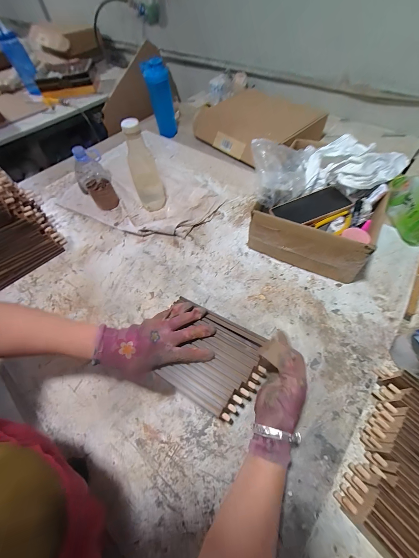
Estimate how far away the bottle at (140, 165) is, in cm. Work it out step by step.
Edges: (125, 119), (158, 210)
Physical size ≈ 26.6 cm
Size in the image = √((158 - 125)² + (210 - 119)²) = 97 px
Focal length ≈ 220 px
Depth = focal length × physical size / size in the image = 220 × 26.6 / 97 = 60.3 cm
